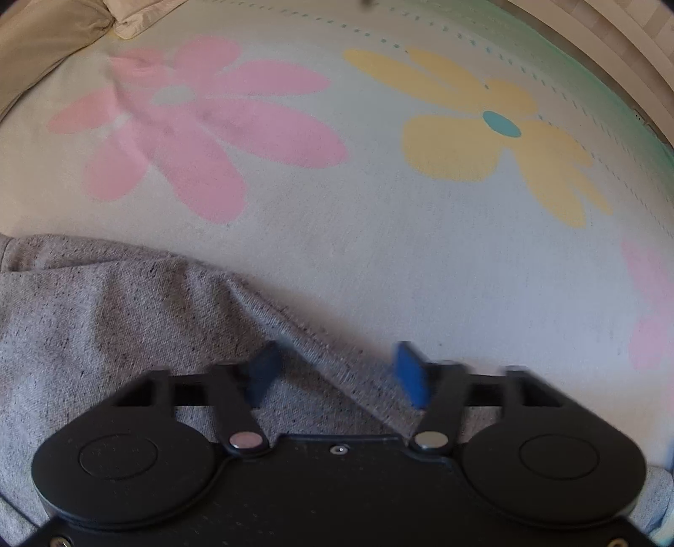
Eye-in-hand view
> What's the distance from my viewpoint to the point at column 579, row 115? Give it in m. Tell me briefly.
Somewhere near 0.361 metres.
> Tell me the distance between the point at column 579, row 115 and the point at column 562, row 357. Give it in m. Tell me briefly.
It comes to 0.439 metres.
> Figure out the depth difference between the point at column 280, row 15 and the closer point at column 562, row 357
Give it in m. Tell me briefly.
Roughly 0.131 metres farther from the camera.
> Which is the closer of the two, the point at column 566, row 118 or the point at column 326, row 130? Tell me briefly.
The closer one is the point at column 326, row 130.
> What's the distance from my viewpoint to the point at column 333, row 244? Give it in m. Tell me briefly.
The depth is 0.193 metres.
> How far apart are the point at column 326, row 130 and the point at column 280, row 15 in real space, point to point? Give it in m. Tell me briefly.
I'd say 0.264 metres.
